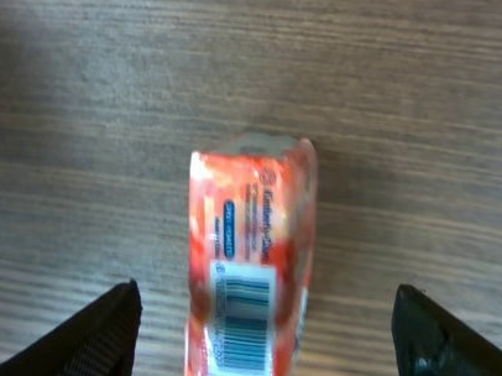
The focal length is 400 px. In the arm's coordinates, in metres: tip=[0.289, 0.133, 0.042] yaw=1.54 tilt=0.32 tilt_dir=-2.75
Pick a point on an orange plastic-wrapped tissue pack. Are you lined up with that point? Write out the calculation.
Orange plastic-wrapped tissue pack: pixel (251, 176)
Where the gripper would land: (264, 303)
Error right in the image ≈ -0.003 m
Error up in the image ≈ 0.032 m
Image right, in the arm's axes = (cos(yaw), sin(yaw)) = (cos(1.54), sin(1.54)) = (0.031, 1.000)
Image up, in the arm's axes = (-sin(yaw), cos(yaw)) = (-1.000, 0.031)
Move = error right * image right + error up * image up = -0.003 * (0.031, 1.000) + 0.032 * (-1.000, 0.031) = (-0.032, -0.002) m
Goal = tip + move = (0.289, 0.133) + (-0.032, -0.002) = (0.257, 0.131) m
Length of the move = sqrt((-0.032)^2 + (-0.002)^2) = 0.032 m
Lined up (within 0.02 m)? 0.032 >= 0.02, so no
